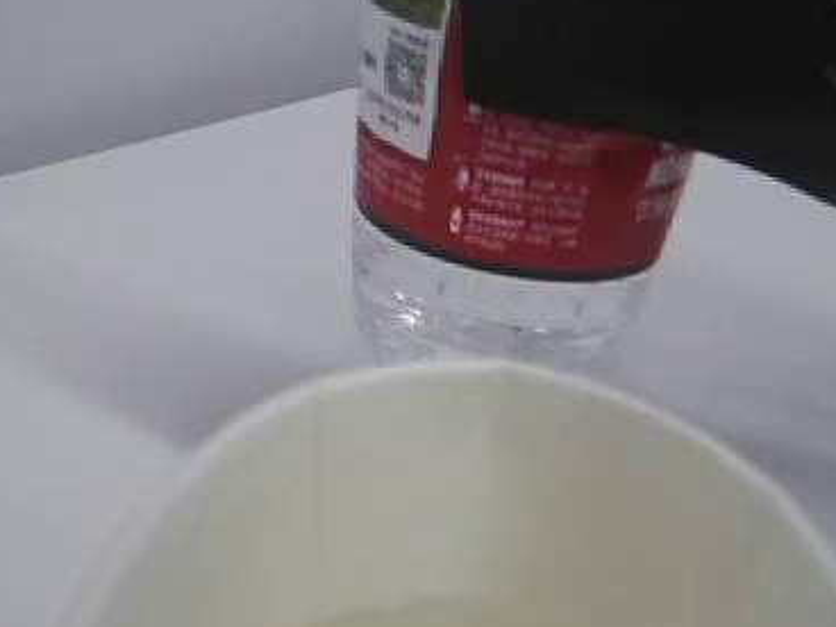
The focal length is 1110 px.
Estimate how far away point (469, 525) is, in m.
0.123
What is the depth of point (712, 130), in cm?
21.3
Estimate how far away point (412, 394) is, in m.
0.112
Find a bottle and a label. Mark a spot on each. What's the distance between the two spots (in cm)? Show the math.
Bottle: at (507, 230), depth ~ 23.5 cm
Label: at (487, 189), depth ~ 23.0 cm
Offset in the image plane ~ 0.9 cm
Depth offset = 23.5 - 23.0 = 0.5 cm
Straight-line distance = sqrt(offset in the image plane**2 + depth offset**2) = sqrt(0.9**2 + 0.5**2) = 1.0 cm
